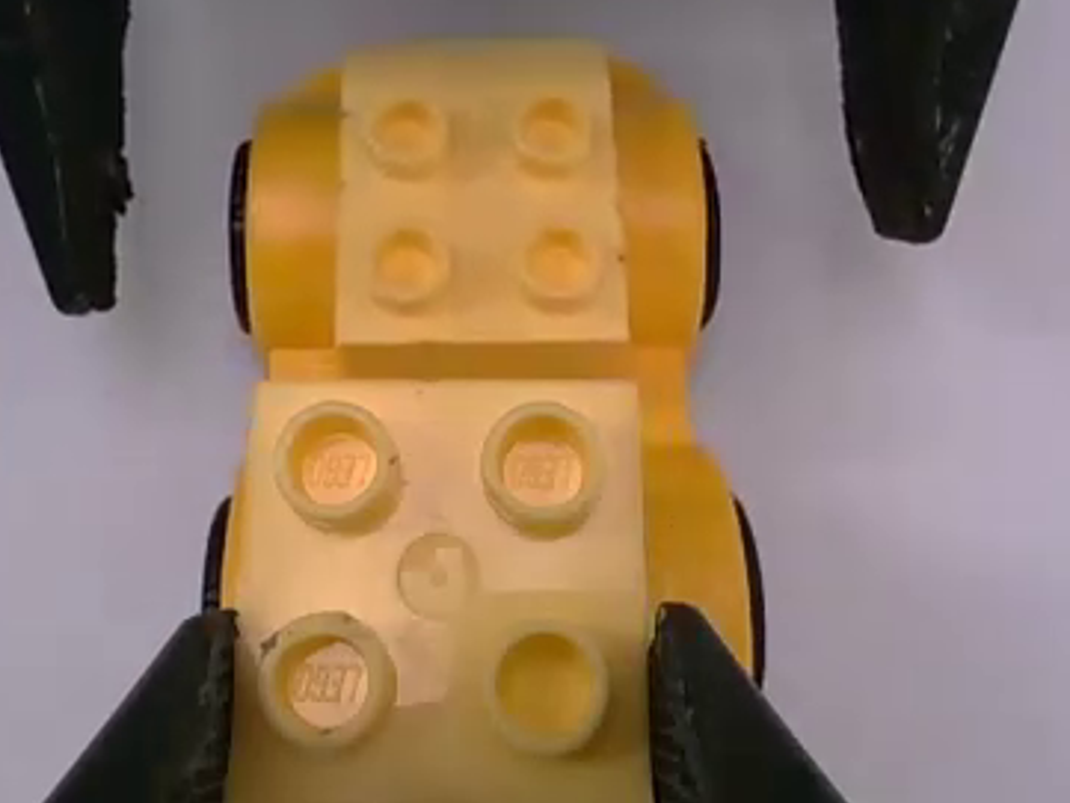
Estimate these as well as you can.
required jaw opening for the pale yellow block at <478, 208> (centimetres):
3
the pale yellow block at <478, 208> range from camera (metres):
0.13
